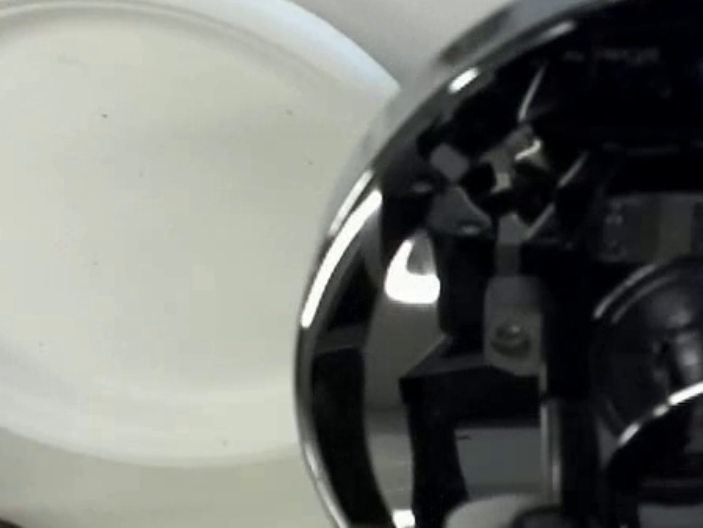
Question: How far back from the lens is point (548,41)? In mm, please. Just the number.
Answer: 163

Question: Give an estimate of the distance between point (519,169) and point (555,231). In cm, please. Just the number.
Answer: 1.1

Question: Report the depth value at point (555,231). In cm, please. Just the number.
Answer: 17.2

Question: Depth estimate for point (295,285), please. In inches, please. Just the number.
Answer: 17.4

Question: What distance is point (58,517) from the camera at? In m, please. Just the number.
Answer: 0.555

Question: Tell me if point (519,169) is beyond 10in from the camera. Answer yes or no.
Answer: No.

